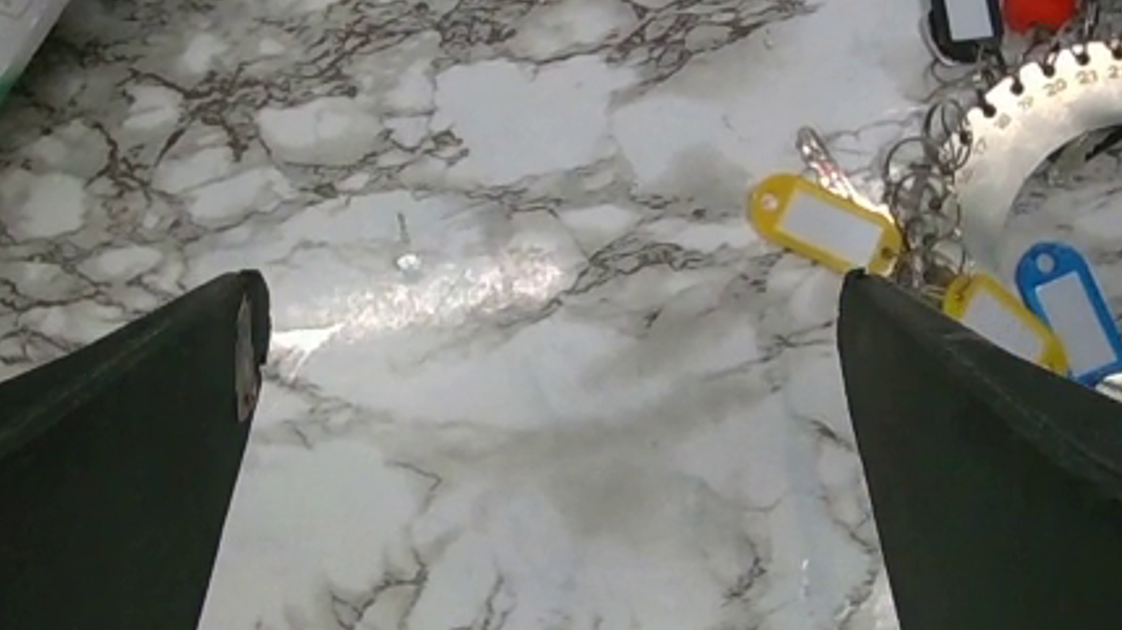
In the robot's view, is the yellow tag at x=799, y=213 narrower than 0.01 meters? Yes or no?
No
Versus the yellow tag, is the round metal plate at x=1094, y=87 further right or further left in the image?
Right
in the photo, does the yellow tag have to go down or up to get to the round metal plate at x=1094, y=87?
Up
